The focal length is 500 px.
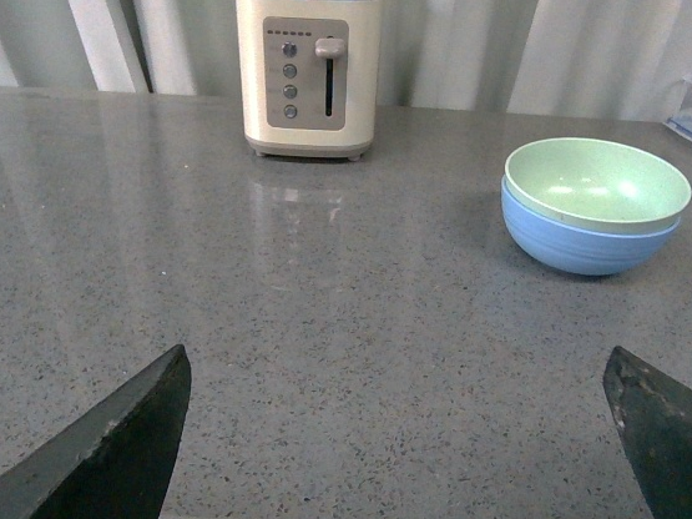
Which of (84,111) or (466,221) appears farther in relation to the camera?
(84,111)

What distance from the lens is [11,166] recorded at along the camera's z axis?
54.7cm

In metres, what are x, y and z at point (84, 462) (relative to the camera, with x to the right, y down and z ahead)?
(-0.035, 0.027, 0.067)

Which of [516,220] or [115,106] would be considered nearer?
[516,220]

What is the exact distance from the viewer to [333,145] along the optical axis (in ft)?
1.796

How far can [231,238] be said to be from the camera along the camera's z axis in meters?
0.428

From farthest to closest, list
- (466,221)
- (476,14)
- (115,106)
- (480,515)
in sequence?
(115,106), (476,14), (466,221), (480,515)

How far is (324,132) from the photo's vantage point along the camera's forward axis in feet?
1.771

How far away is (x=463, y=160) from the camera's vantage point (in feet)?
2.002

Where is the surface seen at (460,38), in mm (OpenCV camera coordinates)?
(167, -321, 719)

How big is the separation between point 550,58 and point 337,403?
667mm

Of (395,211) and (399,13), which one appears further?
(399,13)

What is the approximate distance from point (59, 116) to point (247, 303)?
54.5 cm

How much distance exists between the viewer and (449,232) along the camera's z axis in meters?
0.447

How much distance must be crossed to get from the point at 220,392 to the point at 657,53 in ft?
2.554

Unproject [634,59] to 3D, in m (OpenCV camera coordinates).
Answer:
(0.434, -0.302, 0.743)

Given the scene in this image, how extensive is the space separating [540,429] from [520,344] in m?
0.068

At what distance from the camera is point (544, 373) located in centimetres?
30.3

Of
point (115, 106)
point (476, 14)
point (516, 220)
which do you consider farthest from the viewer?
point (115, 106)

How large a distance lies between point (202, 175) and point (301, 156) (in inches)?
4.37

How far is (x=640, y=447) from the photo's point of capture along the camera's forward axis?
8.9 centimetres

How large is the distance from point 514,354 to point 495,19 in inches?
22.83

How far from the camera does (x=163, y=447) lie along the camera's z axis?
0.286ft
